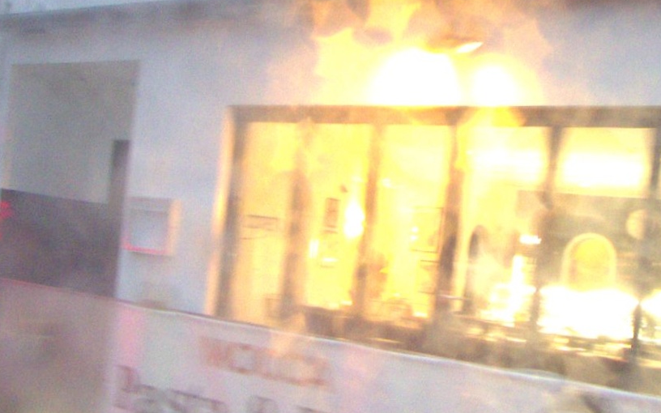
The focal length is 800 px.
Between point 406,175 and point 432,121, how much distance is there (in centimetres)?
553

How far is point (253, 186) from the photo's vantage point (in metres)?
7.28

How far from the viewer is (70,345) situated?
439 centimetres

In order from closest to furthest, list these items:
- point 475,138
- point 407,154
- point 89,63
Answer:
1. point 475,138
2. point 89,63
3. point 407,154

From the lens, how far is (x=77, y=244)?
939 cm

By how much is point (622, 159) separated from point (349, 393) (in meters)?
7.07

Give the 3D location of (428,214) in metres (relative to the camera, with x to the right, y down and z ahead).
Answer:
(1.66, 0.13, 13.35)

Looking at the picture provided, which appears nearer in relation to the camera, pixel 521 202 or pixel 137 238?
pixel 137 238

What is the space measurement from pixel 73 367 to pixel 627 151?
6769 millimetres

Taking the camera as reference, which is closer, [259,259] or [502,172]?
[259,259]

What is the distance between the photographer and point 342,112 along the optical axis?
6353 millimetres

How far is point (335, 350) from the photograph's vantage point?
3.37 metres

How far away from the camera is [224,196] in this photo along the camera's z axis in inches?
275

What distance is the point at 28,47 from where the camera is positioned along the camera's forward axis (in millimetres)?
8634

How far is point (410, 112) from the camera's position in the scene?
19.7ft

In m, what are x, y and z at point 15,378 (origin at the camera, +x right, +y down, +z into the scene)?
(-1.88, 0.99, 4.88)

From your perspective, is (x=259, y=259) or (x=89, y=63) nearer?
(x=89, y=63)

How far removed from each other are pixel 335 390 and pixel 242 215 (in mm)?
3781

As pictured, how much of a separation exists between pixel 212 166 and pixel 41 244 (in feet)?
10.1

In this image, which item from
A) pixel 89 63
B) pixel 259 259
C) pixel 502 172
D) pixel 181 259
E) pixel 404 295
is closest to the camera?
pixel 181 259

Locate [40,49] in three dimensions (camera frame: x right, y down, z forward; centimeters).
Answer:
(-290, -149, 856)

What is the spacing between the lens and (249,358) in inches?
143

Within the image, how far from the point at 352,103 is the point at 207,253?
181 centimetres
